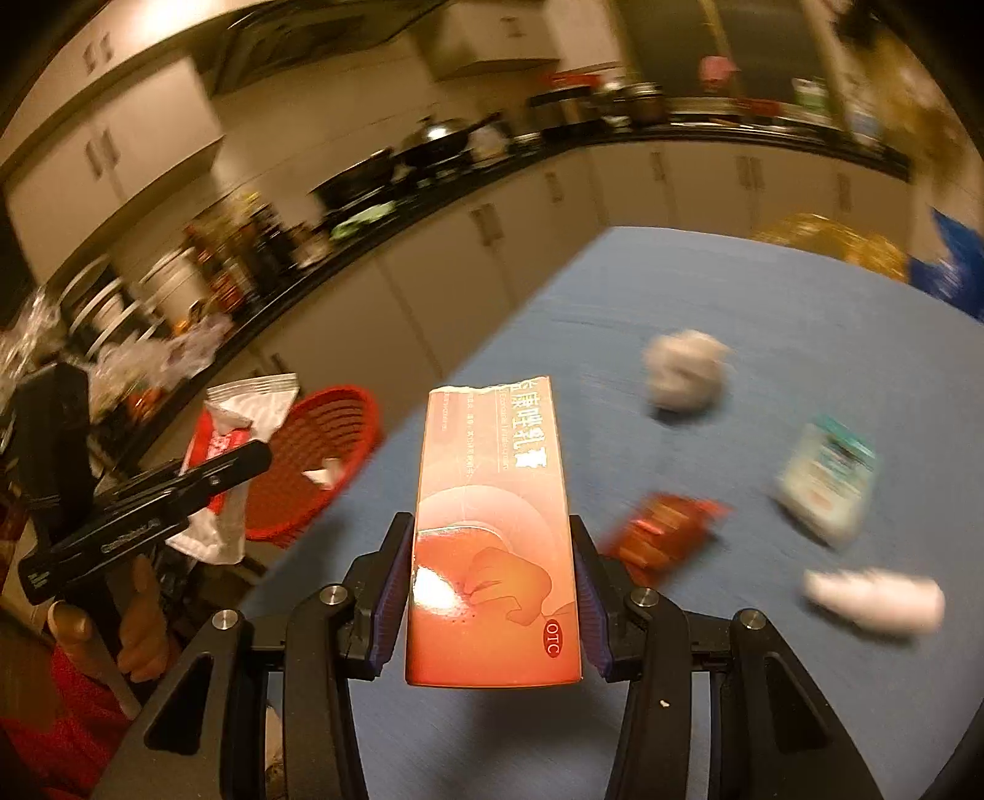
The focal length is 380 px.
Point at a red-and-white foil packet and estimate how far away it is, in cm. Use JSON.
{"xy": [240, 412], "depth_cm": 19.6}
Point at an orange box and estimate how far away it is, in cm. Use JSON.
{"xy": [493, 596], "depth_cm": 9.2}
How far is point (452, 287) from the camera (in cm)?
106.5
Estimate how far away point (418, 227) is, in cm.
91.5
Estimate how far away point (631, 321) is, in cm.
32.9
